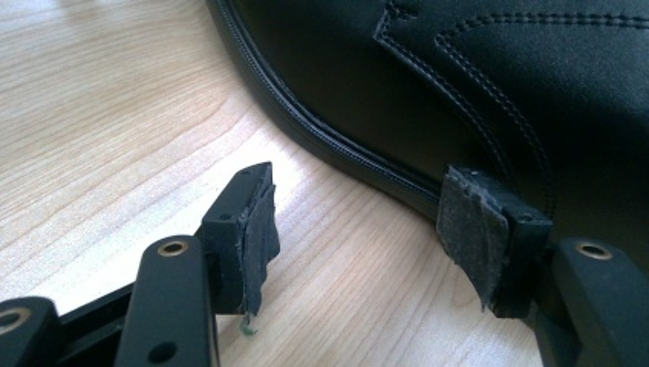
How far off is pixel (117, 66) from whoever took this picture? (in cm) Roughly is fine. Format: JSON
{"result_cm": 14}
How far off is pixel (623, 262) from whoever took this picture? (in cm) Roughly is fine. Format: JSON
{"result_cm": 6}
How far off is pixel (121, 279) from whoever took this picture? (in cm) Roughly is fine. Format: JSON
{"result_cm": 11}
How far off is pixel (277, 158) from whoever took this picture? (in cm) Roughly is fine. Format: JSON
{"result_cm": 14}
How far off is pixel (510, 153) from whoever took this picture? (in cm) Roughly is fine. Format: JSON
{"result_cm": 8}
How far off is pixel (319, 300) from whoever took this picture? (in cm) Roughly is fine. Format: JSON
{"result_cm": 12}
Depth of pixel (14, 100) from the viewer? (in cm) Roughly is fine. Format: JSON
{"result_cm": 12}
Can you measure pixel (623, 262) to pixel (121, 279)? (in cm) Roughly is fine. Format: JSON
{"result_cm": 13}
